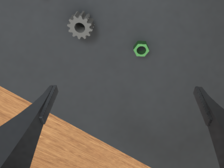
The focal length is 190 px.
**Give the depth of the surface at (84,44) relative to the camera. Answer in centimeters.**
Looks like 27.4 centimeters.

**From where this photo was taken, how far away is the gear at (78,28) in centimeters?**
About 25.1 centimeters from the camera.

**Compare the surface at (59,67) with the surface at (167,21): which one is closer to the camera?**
The surface at (167,21) is closer.

